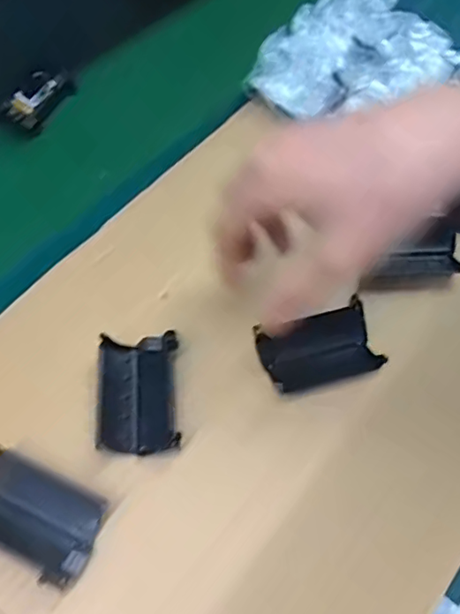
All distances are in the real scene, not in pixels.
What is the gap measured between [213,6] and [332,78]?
106.1cm

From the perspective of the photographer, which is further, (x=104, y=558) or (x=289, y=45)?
(x=289, y=45)

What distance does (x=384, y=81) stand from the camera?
1.480 feet

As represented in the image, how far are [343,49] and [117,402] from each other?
34.6 cm

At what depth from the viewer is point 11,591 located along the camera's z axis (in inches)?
11.18

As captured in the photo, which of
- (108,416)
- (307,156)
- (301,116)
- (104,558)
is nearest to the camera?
(307,156)

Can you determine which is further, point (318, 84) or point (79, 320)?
point (318, 84)

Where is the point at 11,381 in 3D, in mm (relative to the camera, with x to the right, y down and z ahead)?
(-136, 46, 356)

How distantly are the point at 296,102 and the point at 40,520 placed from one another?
1.130 feet

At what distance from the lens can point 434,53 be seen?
465mm

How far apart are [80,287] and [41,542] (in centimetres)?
16.4

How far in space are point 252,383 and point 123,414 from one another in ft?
0.259

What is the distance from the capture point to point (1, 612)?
0.280m

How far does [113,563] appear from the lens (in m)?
0.294

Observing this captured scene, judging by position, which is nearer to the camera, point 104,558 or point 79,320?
point 104,558

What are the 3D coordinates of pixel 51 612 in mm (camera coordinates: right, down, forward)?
(-87, 150, 280)

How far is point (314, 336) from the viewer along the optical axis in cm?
36.1

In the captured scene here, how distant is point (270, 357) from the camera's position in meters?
0.352

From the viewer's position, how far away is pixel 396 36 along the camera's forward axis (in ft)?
1.554

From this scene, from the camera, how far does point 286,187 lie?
0.262 meters

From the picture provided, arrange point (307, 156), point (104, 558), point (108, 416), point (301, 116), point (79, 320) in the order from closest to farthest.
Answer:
point (307, 156) → point (104, 558) → point (108, 416) → point (79, 320) → point (301, 116)

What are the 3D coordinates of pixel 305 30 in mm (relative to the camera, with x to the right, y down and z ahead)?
(63, -231, 483)

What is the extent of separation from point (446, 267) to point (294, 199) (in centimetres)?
17.3
